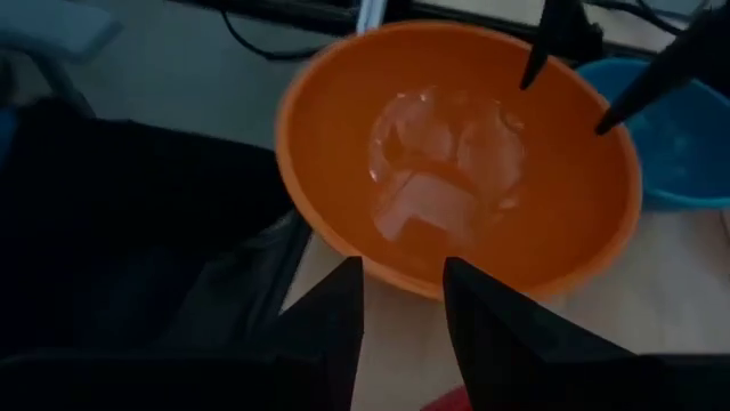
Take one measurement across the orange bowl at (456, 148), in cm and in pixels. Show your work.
Physical size ≈ 21.6 cm
Edges: (277, 160), (635, 160)
Size in pixels = 635 - 277 = 358 px
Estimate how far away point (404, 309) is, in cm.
26.2
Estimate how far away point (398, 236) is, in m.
0.28
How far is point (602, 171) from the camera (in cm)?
24.0
